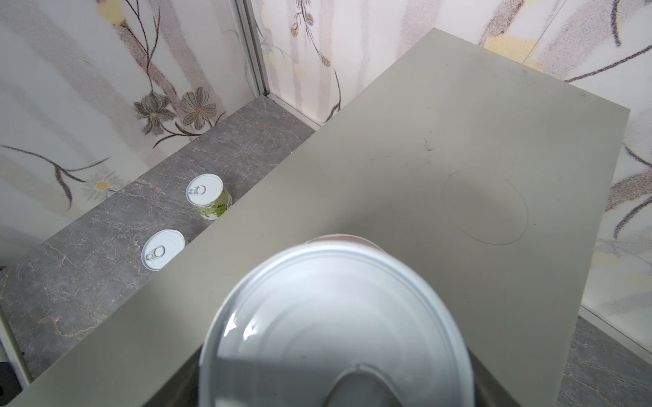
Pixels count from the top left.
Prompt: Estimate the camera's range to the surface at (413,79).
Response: Roughly 9 in from the viewpoint.

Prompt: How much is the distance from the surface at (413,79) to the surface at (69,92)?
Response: Approximately 25 in.

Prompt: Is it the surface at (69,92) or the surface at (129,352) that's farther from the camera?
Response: The more distant is the surface at (69,92).

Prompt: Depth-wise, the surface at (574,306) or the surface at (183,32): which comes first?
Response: The surface at (574,306) is nearer.

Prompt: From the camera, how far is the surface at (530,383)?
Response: It's about 5 in away.

